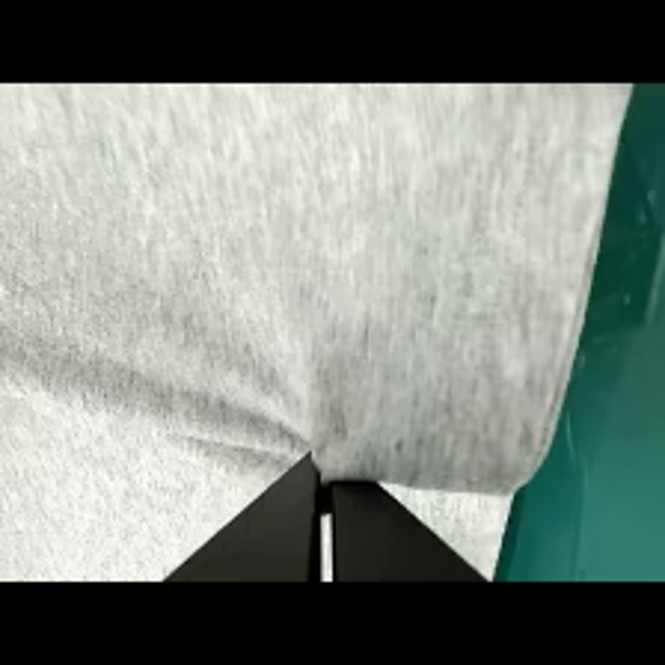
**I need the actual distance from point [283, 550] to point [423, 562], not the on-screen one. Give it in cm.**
2.3 centimetres.

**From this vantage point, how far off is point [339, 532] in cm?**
12.3 centimetres.

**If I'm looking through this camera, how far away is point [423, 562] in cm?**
10.7 centimetres.

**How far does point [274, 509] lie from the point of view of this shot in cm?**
13.0 centimetres.

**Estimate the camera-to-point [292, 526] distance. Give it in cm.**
12.3 centimetres.

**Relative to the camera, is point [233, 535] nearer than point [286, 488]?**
Yes.

